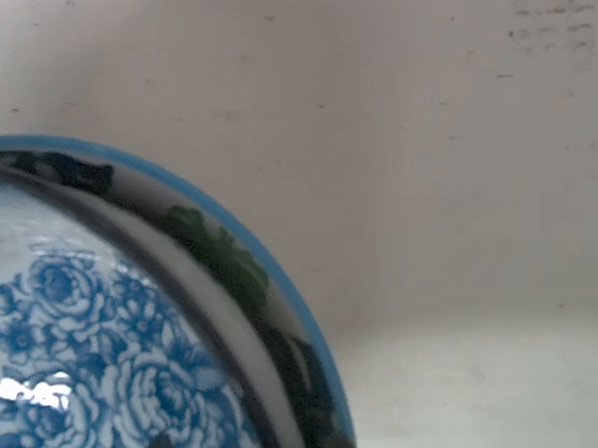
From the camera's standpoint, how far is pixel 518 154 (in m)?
0.151

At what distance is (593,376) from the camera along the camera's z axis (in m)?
0.159

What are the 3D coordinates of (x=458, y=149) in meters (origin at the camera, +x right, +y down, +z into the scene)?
(0.041, -0.019, 0.151)

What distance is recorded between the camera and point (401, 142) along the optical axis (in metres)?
0.150

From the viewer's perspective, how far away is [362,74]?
0.148 meters

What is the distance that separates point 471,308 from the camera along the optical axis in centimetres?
15.6

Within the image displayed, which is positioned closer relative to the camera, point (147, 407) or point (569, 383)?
point (147, 407)

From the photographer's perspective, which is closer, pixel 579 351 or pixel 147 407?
pixel 147 407

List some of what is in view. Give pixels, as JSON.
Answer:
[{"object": "leaf-print bowl", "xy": [223, 254]}]

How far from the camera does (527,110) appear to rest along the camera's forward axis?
0.149 meters

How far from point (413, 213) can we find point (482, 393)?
0.153ft

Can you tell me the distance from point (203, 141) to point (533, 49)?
0.088m

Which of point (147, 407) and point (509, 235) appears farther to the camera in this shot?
point (509, 235)

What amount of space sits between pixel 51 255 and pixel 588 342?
13.3 centimetres

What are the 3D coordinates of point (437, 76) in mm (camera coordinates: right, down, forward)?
(35, -37, 148)

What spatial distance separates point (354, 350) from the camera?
0.158m

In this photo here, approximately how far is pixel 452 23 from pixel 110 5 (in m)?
0.091

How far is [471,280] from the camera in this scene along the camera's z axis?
0.510ft
